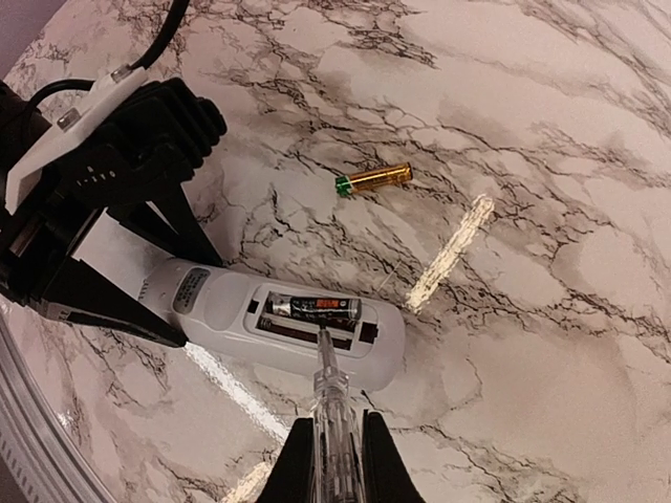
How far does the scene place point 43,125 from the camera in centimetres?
12.1

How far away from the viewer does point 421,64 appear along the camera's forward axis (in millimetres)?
213

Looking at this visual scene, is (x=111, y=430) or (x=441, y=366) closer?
(x=441, y=366)

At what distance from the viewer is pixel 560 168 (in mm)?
182

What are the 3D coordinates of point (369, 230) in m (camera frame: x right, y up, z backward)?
(0.023, 0.010, -0.197)

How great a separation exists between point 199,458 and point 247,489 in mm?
36

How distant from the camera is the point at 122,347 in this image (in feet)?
0.698

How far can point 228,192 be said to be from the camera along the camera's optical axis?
219 mm

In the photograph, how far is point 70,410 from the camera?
21.2 centimetres

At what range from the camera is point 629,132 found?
0.176 metres

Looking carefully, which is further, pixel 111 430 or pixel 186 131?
pixel 111 430

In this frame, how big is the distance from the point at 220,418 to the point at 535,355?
18.1 cm

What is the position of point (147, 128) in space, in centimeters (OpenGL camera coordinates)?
(-4.6, 3.1, -8.1)

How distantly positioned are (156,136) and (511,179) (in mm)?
183

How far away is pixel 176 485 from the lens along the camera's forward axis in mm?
186

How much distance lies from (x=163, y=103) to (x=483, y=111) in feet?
0.621

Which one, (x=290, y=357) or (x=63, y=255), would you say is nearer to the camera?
(x=63, y=255)
